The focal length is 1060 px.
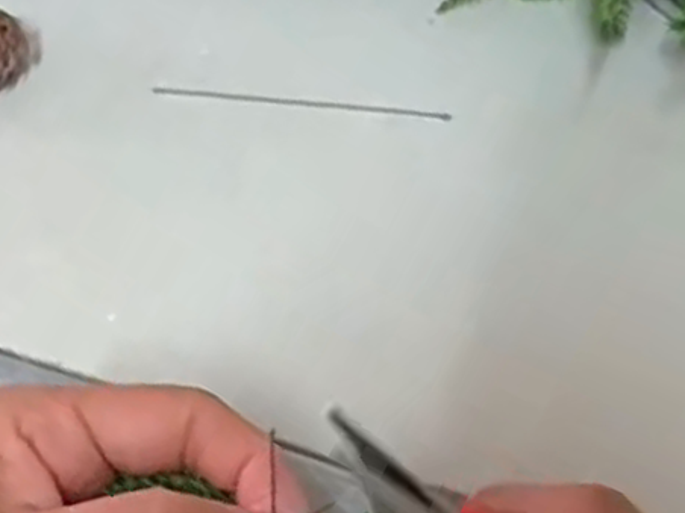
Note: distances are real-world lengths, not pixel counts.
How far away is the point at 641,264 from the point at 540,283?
0.034 m

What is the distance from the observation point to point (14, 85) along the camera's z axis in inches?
14.13

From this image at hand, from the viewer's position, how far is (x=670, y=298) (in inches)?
13.66

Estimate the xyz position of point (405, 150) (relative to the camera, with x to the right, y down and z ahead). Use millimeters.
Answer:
(21, -35, 359)

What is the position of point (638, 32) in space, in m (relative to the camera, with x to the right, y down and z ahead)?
(0.101, -0.077, 0.375)

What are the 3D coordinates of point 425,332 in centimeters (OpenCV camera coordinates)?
(2.6, 2.4, 33.9)

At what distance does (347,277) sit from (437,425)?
0.055 metres

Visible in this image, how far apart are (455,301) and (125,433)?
0.452 feet

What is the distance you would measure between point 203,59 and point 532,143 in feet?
0.377

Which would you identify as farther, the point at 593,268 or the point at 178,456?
the point at 593,268

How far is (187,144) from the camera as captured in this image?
1.162 feet

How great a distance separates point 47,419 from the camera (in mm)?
234

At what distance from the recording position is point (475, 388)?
0.334 m

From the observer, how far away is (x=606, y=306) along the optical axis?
1.135ft

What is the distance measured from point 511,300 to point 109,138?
143 mm

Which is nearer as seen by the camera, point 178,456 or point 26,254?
point 178,456

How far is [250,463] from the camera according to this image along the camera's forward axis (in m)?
0.235

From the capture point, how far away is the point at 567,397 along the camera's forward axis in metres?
0.335

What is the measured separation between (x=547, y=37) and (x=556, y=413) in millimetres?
130

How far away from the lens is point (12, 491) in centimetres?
22.3
